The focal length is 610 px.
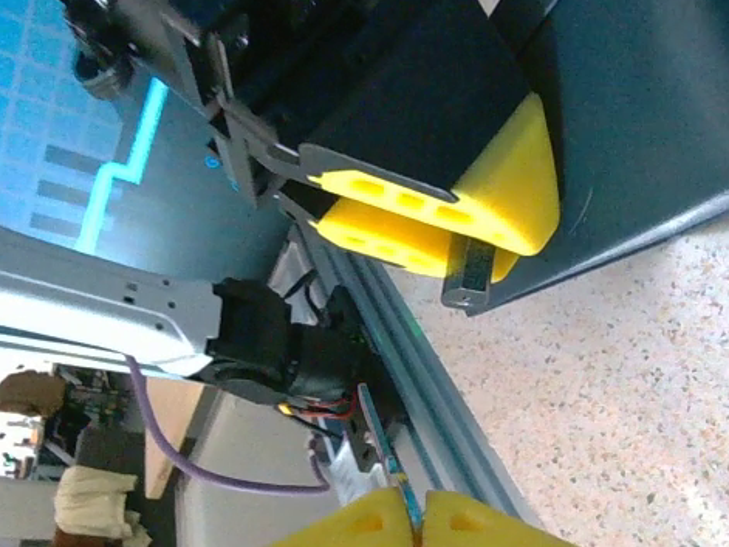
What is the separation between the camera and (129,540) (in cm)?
296.5

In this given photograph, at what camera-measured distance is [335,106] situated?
0.149 meters

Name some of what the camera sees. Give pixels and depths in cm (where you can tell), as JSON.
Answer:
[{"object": "key", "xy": [397, 476]}, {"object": "blue box", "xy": [687, 93], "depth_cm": 12.0}, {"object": "padlock", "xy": [466, 275], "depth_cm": 16.9}]

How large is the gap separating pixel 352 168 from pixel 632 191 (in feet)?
0.221

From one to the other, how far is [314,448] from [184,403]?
464 mm

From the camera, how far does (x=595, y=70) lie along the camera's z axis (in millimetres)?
139

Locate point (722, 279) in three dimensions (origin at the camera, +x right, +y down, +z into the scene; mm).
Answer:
(163, 3, 263)

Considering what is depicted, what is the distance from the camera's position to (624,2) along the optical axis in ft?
0.416

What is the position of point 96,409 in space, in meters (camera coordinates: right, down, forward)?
(-2.184, 1.119, 5.067)

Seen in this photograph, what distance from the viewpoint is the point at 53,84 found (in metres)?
0.670

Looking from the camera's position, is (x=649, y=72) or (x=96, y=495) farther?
(x=96, y=495)

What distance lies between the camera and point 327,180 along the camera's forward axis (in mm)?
157

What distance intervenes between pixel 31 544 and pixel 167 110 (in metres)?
5.996

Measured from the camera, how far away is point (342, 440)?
0.544m

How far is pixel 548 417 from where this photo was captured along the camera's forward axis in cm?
33.7

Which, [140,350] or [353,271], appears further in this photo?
[353,271]

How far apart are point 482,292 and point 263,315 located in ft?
1.123

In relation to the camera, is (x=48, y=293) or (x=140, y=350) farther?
(x=140, y=350)
